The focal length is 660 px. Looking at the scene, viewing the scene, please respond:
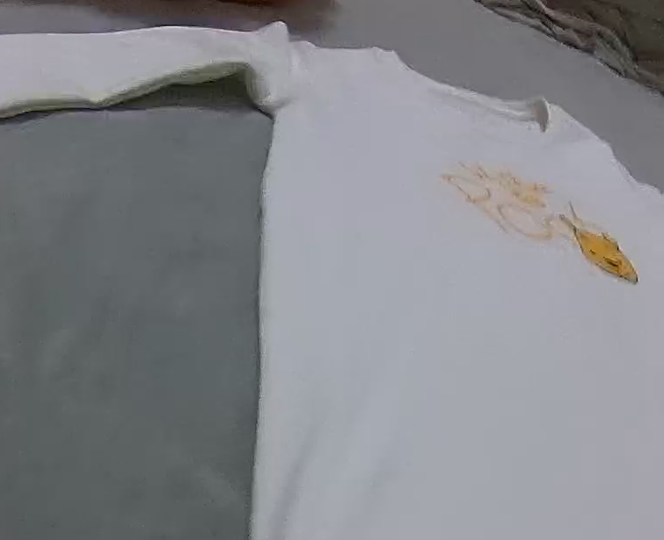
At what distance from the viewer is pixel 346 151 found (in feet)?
1.140

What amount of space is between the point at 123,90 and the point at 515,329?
22.8 cm

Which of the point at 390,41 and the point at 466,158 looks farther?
the point at 390,41

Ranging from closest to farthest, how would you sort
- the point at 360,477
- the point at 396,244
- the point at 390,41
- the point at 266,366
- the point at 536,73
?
1. the point at 360,477
2. the point at 266,366
3. the point at 396,244
4. the point at 390,41
5. the point at 536,73

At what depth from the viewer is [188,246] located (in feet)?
0.825

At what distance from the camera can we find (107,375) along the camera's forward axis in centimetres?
19.0

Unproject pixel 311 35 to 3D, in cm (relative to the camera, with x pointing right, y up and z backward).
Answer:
(-1.3, 20.2, -53.6)

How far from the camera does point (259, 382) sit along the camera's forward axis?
20.8 centimetres

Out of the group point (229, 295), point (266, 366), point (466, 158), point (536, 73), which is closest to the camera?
point (266, 366)

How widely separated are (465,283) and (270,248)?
0.086 metres

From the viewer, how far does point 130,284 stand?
0.224 metres

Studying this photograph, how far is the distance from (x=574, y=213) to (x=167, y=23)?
1.043ft

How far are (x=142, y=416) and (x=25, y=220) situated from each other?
10.2 cm

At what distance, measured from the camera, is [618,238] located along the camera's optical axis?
405mm

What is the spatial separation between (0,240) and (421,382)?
0.160 meters

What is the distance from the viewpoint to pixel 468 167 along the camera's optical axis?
1.281ft

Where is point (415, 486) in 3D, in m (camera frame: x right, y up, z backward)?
(0.026, -0.064, -0.187)

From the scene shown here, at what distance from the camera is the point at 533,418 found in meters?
0.229

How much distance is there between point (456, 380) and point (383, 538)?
7.7cm

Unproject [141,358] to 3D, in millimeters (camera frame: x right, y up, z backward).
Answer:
(-60, -27, -199)

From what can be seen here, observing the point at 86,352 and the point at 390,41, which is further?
the point at 390,41

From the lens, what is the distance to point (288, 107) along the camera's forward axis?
36.8cm
